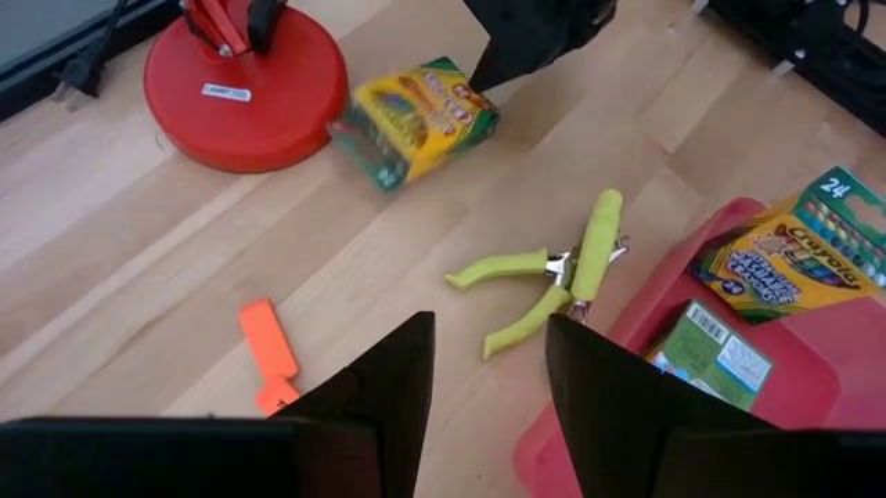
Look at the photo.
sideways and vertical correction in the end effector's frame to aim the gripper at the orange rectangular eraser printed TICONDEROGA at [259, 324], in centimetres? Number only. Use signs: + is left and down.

[+13.4, +8.9]

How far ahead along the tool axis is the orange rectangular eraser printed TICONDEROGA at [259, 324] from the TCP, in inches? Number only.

6.4

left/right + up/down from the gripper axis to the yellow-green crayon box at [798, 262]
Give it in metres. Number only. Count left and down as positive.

[-0.222, +0.050]

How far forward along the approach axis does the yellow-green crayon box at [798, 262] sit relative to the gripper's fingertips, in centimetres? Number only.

17.9

